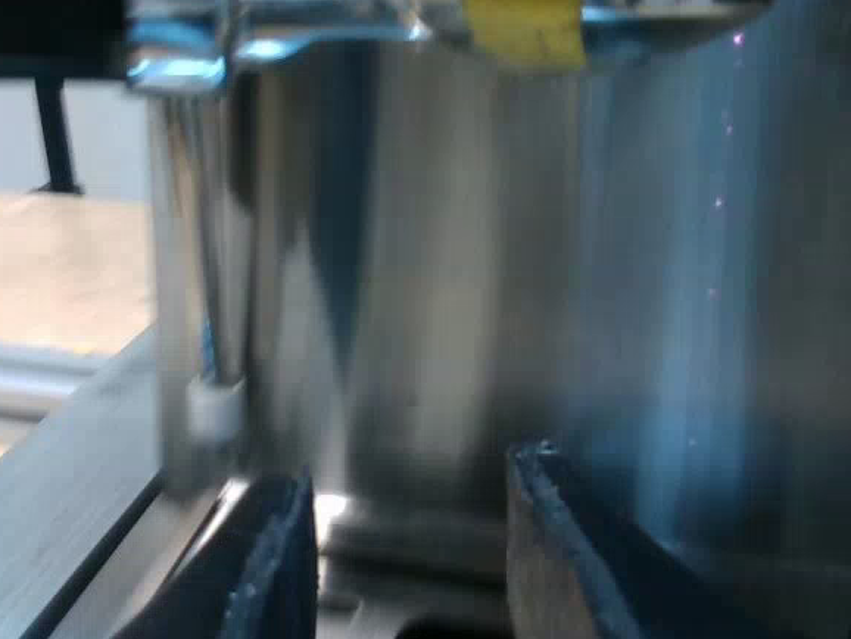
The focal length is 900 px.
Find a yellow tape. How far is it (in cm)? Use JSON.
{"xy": [521, 3], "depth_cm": 11.5}
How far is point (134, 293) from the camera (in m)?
0.497
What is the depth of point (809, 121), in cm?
17.6
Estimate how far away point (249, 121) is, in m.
0.205
